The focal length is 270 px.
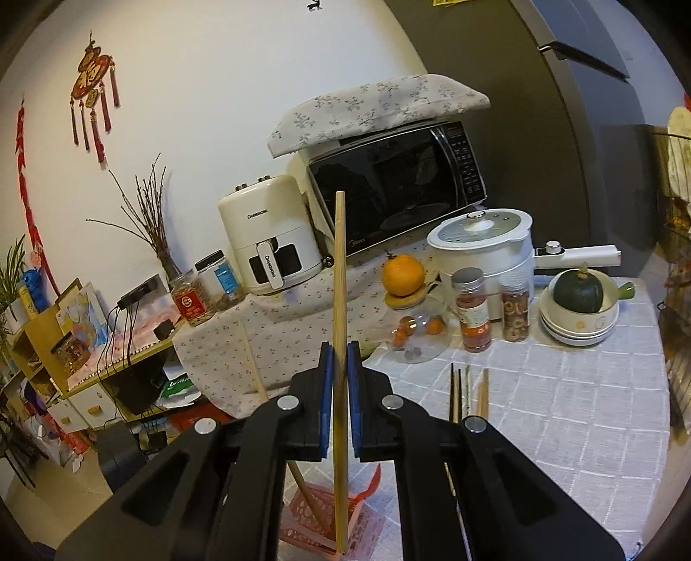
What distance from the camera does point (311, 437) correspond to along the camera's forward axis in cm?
6.7

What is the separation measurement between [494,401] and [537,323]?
0.665 feet

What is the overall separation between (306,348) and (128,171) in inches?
37.91

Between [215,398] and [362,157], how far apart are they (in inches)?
30.81

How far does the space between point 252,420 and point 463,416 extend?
14.34 inches

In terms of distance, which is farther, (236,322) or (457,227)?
(236,322)

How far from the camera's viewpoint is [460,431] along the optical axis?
6.4cm

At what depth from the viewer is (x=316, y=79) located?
76.2cm

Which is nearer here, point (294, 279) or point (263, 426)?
point (263, 426)

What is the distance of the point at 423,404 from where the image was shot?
0.384 metres

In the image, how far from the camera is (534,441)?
0.232m

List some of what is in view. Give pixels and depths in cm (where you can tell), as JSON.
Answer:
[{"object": "white tablecloth", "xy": [562, 410]}, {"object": "microwave", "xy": [397, 181], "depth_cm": 60.0}, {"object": "squash", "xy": [578, 292]}, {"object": "white rice cooker", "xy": [484, 242], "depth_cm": 41.0}]

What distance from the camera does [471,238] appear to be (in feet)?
1.495

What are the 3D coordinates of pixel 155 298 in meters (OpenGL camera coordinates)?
(-0.750, -0.049, -0.890)

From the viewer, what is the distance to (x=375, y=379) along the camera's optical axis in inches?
3.63

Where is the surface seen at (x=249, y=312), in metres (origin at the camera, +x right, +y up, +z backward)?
(-0.247, -0.071, -0.688)

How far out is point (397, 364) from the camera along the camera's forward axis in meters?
0.500

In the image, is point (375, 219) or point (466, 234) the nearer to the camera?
point (466, 234)
